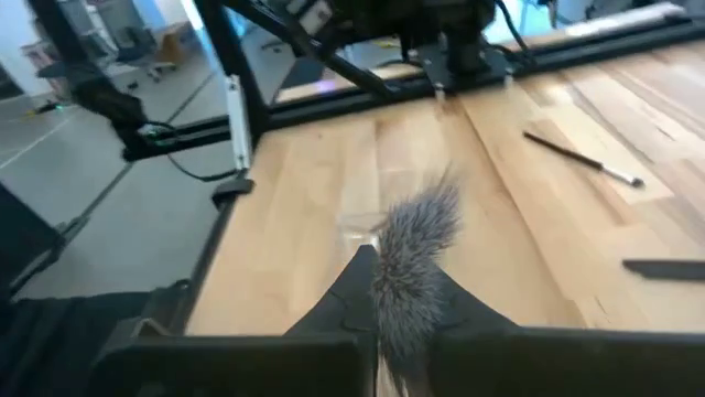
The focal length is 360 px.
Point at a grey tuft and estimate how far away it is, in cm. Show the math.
Position in the image: (416, 291)
Edge pixels: (374, 276), (438, 287)
Size in pixels = sqrt((438 - 374)^2 + (287 - 276)^2) = 65 px
Real size ≈ 1.5 cm
Distance = focal length * real size / size in pixels = 360 * 1.5 / 65 = 8.3 cm
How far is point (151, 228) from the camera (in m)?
1.996
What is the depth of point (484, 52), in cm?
56.7
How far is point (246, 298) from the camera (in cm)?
35.3
